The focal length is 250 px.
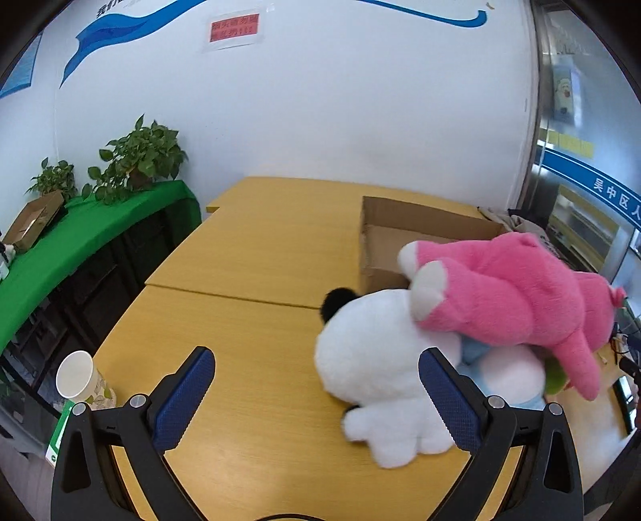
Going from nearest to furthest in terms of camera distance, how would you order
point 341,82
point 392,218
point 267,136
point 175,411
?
point 175,411 < point 392,218 < point 341,82 < point 267,136

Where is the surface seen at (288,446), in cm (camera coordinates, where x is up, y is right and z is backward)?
(-17.8, -2.9, -21.4)

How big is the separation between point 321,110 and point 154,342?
924 mm

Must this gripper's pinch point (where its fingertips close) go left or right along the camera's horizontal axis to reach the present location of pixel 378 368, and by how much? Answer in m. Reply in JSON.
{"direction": "right", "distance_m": 0.054}

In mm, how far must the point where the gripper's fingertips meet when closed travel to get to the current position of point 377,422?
133

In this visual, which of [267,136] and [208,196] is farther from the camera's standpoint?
[208,196]

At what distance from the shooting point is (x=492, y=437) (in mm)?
45

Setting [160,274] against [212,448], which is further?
[160,274]

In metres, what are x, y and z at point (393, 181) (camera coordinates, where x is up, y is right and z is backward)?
(0.399, 0.324, -0.950)

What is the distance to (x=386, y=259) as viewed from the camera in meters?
0.495

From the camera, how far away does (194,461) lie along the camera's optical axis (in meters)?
0.182

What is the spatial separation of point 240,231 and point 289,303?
0.278 m

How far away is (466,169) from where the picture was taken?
87.2 centimetres

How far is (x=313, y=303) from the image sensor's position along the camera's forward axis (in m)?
0.388

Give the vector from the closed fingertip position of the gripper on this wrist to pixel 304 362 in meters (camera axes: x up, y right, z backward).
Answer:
(-0.076, -0.015, -0.173)

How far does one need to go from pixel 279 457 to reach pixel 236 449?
4.6 centimetres

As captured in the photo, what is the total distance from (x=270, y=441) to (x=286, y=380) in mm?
81

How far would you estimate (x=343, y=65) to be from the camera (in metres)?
0.675

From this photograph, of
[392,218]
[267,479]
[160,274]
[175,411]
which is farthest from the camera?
[392,218]

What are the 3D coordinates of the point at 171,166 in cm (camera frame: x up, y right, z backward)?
(46.0, -61.0, -83.6)

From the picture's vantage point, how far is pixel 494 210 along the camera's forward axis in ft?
2.804

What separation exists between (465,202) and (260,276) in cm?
101.4

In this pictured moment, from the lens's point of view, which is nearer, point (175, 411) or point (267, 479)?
point (175, 411)

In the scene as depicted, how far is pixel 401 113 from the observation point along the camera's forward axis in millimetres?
774

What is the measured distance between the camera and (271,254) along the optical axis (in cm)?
49.8

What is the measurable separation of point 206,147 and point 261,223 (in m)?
0.605

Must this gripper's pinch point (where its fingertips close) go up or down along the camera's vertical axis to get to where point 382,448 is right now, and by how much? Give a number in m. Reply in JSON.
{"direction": "down", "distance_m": 0.130}
